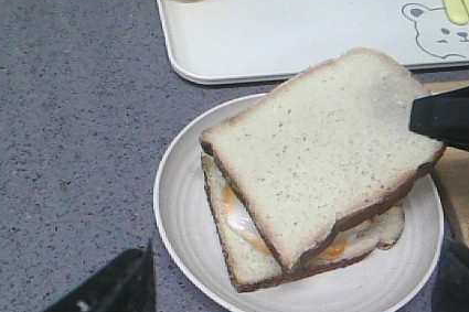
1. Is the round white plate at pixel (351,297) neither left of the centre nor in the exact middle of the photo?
yes
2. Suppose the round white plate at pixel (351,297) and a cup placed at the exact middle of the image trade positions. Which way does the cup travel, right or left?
right
